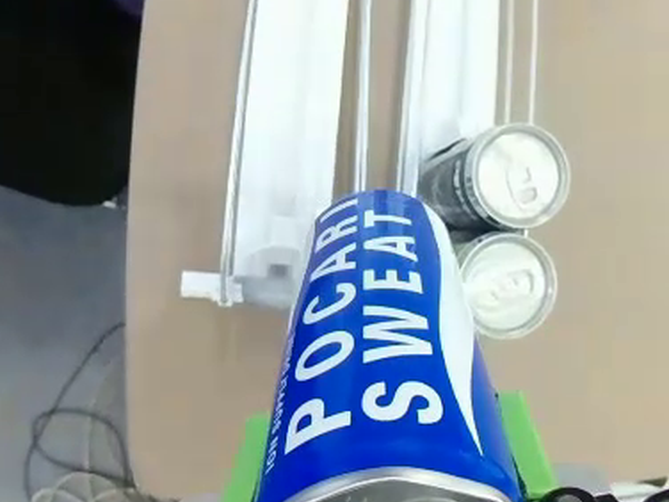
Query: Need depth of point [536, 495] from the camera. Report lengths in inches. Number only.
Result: 4.1
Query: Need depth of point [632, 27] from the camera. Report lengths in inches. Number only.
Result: 18.8
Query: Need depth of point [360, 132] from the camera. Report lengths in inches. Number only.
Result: 18.0
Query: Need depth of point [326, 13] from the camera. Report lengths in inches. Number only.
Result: 17.7
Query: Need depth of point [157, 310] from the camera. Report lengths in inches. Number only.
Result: 17.7
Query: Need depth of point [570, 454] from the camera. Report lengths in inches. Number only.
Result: 19.0
